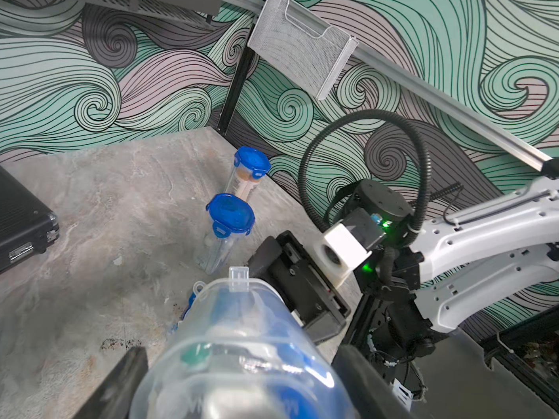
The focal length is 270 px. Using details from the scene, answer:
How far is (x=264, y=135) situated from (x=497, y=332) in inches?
32.50

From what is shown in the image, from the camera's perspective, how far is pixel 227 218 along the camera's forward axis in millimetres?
446

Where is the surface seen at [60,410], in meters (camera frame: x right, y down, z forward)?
(-0.270, 0.233, 0.292)

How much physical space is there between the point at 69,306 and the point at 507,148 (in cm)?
89.7

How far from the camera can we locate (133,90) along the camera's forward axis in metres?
0.62

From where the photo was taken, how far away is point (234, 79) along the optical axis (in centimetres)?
89.7

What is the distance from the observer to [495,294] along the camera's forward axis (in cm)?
44.9

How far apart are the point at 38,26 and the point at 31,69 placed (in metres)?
0.07

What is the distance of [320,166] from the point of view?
88.3cm

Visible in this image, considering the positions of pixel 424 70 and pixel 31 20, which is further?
pixel 424 70

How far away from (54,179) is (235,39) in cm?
62.6

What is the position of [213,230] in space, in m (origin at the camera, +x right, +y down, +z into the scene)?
(-0.113, 0.033, 0.438)

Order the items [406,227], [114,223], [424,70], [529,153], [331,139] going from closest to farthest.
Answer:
[406,227] → [114,223] → [529,153] → [424,70] → [331,139]

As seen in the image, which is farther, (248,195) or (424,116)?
(424,116)

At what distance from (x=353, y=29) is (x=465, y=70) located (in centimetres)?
27.3

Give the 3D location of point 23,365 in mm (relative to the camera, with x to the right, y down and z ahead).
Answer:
(-330, 190, 297)

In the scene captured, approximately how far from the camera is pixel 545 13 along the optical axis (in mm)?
595

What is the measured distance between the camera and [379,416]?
2.70 inches

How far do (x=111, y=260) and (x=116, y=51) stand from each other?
1.401 ft

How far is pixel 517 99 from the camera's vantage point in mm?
647

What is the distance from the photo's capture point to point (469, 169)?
0.72 meters

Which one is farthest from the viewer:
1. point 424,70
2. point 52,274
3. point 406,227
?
point 424,70
